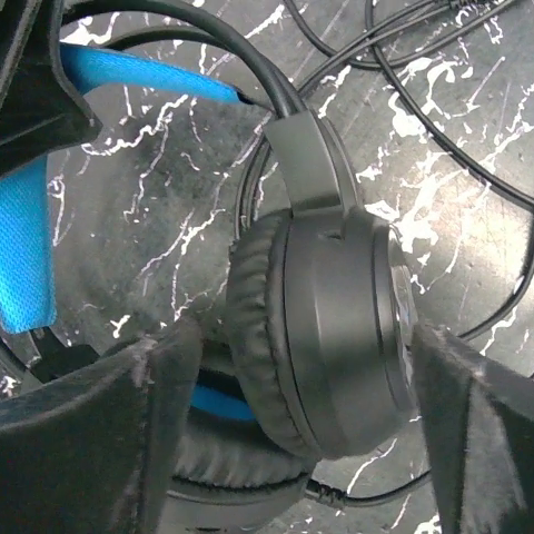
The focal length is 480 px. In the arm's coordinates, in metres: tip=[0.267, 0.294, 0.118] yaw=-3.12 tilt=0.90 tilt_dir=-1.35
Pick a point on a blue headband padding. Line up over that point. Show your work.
Blue headband padding: at (3, 206)
Spot straight below the gripper: (303, 328)
Gap right in the image ≈ -0.138 m
Gap up in the image ≈ 0.046 m
Image right, in the arm's axes = (cos(yaw), sin(yaw)) = (cos(-3.12), sin(-3.12)) = (-1.000, -0.022)
Image up, in the arm's axes = (-sin(yaw), cos(yaw)) = (0.022, -1.000)
Move = gap right × image right + gap up × image up = -0.138 × (-1.000, -0.022) + 0.046 × (0.022, -1.000) = (0.139, -0.043) m
Target = tip + move = (0.267, 0.294) + (0.139, -0.043) = (0.406, 0.251) m
Length of the move = √(0.139² + (-0.043)²) = 0.145 m
Lined up before the move (within 0.02 m)? 0.145 ≥ 0.02, so no
